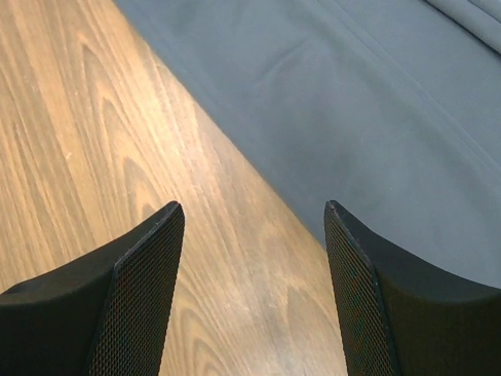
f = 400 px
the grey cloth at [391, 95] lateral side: Right
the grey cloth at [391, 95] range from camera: 242 millimeters
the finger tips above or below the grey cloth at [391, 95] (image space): Below
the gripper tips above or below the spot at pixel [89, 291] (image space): Above
